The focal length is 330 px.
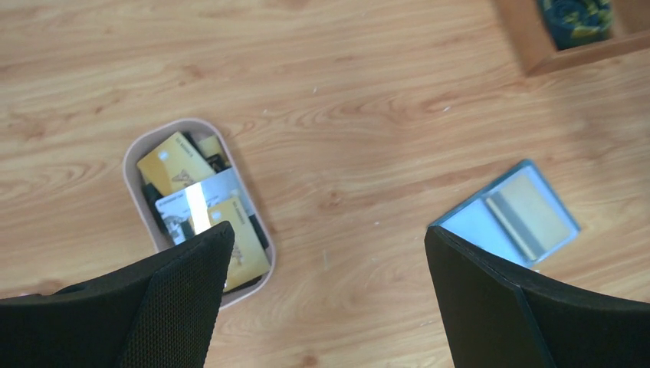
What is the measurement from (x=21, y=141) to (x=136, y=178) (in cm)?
14.9

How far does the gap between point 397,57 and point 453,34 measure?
3.39 inches

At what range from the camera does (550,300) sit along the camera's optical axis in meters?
0.065

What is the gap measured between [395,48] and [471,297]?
0.385 metres

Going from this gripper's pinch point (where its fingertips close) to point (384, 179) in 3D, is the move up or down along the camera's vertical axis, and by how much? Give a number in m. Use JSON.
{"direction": "up", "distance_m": 0.028}

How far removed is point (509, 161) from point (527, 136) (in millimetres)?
43

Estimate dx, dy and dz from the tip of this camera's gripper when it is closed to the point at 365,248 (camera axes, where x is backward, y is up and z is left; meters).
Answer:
(-0.221, -0.049, -0.039)

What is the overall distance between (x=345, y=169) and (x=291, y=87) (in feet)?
0.394

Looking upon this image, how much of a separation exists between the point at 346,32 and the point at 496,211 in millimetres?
285

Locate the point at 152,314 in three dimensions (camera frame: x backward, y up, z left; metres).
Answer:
(-0.082, -0.032, 0.045)

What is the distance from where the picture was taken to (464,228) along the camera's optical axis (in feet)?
1.224

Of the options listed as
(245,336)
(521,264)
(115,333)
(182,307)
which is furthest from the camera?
(521,264)

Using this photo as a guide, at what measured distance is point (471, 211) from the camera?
377 millimetres

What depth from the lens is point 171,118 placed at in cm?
37.9

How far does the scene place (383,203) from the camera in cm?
38.1

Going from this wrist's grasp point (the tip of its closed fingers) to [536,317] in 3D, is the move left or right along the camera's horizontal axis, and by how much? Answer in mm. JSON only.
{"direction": "right", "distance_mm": 44}

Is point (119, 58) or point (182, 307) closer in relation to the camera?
point (182, 307)

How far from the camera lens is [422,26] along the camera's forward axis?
431 millimetres

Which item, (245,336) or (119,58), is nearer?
(245,336)

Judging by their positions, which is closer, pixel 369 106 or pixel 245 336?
pixel 245 336

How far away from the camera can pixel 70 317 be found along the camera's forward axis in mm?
56

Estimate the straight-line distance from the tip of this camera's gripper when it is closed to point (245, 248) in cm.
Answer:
21.6

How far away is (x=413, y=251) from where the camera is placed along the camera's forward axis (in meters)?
0.374

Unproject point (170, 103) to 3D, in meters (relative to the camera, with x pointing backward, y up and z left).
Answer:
(-0.383, 0.097, 0.186)

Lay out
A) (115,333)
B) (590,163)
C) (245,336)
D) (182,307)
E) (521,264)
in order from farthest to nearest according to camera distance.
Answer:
(590,163) > (521,264) > (245,336) > (182,307) > (115,333)

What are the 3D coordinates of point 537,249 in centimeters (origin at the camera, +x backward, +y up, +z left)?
(-37.1, -7.0, -23.4)

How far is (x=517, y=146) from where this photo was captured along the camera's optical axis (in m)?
0.409
